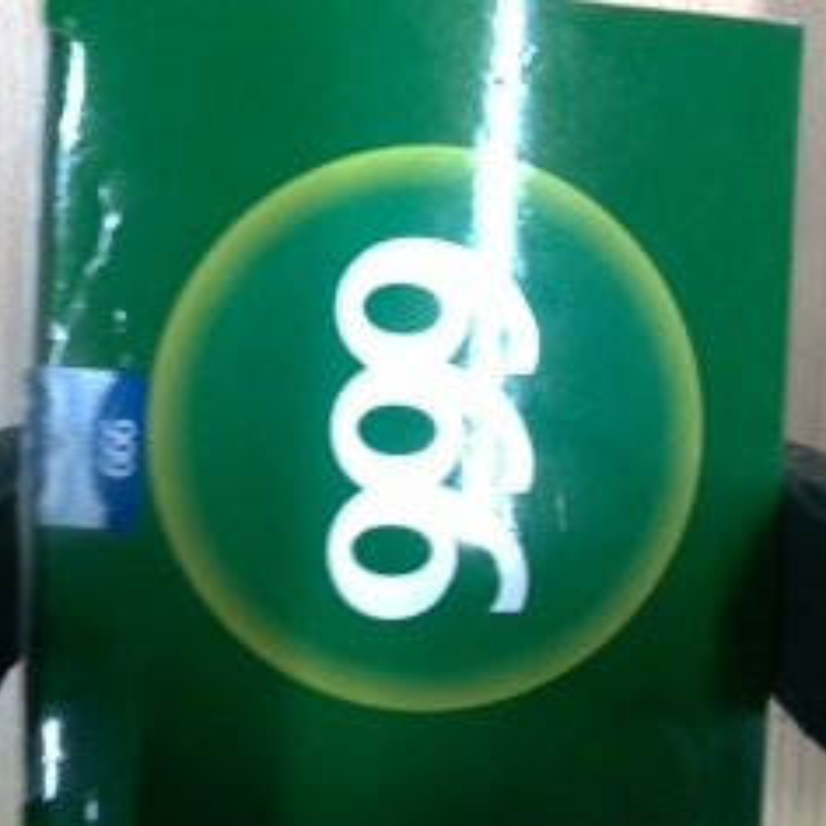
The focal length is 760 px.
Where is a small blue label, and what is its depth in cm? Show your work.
Pixel: (89, 407)
Endpoints: (89, 369), (89, 526)
Apparent size = 526 - 369 = 157 px
Actual size ≈ 1.5 cm
Distance = focal length · actual size / apparent size = 760 · 1.5 / 157 = 7.3 cm
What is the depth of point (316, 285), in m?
0.074
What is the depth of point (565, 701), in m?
0.078
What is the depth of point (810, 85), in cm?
15.3
